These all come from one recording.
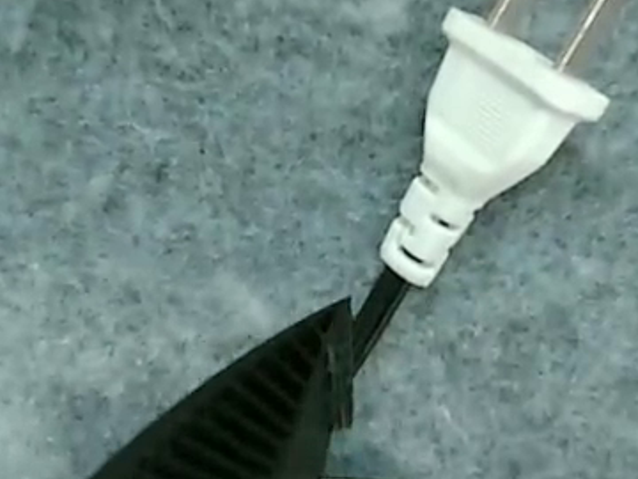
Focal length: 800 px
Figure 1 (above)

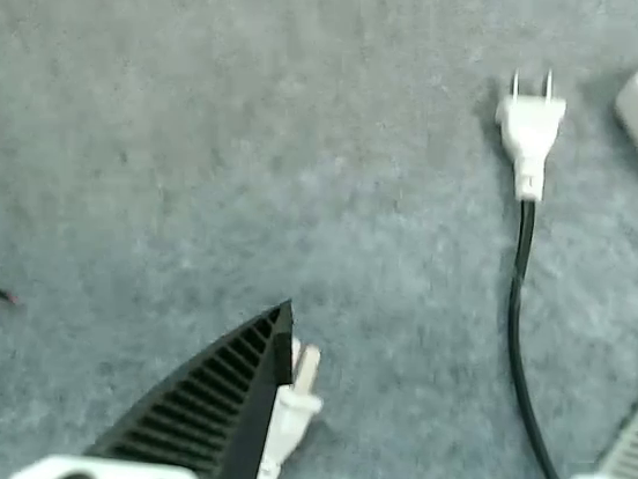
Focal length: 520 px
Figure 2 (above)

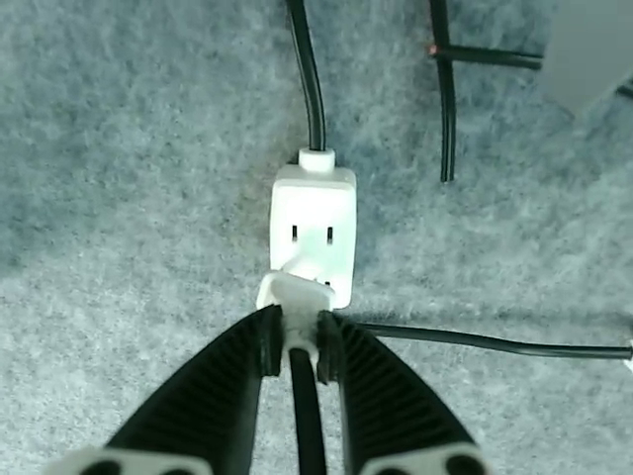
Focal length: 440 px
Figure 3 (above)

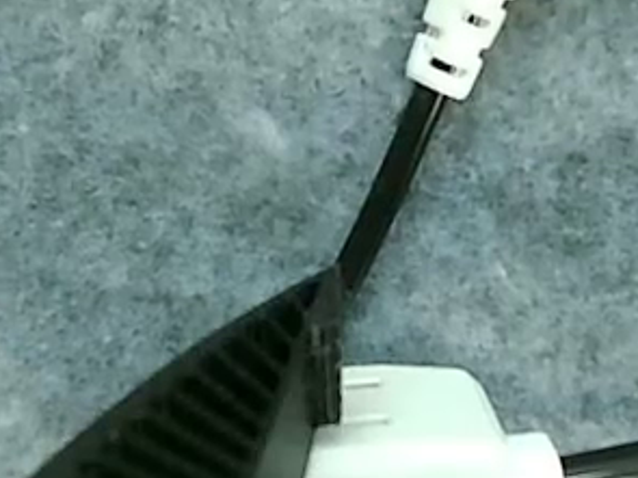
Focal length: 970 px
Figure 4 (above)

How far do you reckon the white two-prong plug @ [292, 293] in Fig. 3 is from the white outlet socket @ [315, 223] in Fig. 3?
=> 24 millimeters.
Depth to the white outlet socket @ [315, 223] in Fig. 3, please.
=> 147 millimeters.
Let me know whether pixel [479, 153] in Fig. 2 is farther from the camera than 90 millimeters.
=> Yep.
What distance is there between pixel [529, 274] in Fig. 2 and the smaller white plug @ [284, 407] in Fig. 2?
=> 99 millimeters.
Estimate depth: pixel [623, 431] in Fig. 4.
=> 139 millimeters.
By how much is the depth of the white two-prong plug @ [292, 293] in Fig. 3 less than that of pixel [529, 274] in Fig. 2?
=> 48 millimeters.
